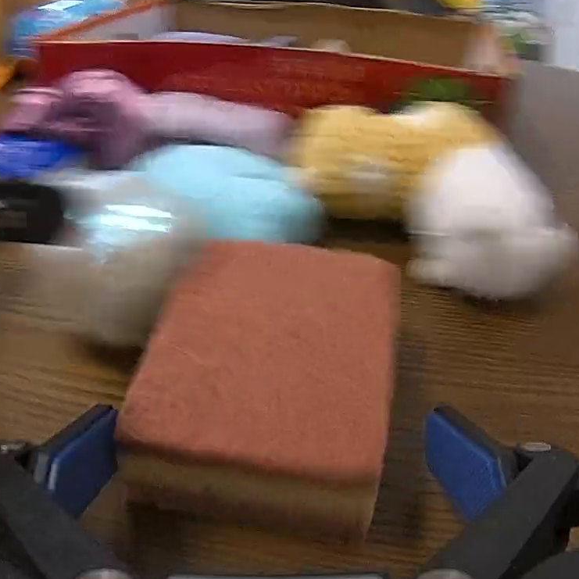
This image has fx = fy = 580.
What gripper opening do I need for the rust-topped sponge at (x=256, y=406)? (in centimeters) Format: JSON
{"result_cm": 6.3}
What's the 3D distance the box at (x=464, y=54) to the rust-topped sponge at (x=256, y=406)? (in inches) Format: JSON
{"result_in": 18.5}
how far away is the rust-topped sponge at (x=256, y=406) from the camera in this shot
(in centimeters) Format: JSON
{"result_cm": 13.6}
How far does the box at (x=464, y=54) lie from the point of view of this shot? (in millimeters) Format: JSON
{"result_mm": 498}
